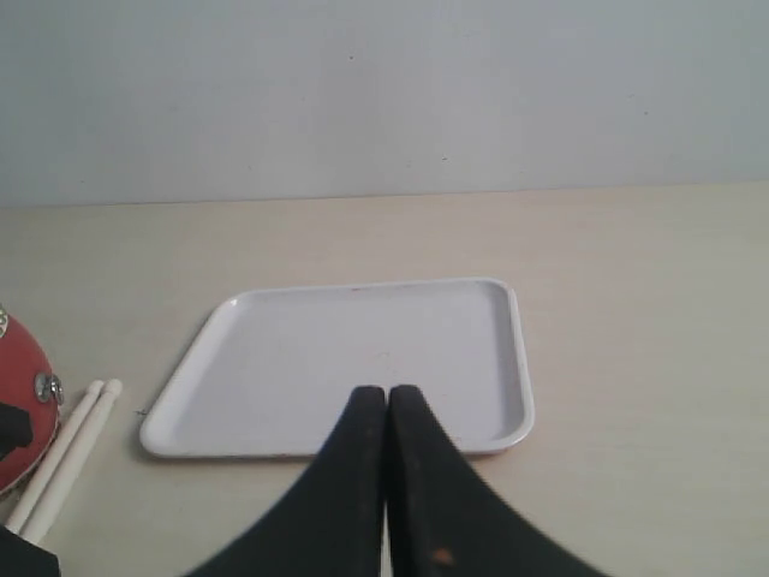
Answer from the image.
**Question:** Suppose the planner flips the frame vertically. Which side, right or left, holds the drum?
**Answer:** left

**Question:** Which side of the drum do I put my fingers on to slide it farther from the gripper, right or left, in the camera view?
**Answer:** right

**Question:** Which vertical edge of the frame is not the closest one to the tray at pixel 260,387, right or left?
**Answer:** right

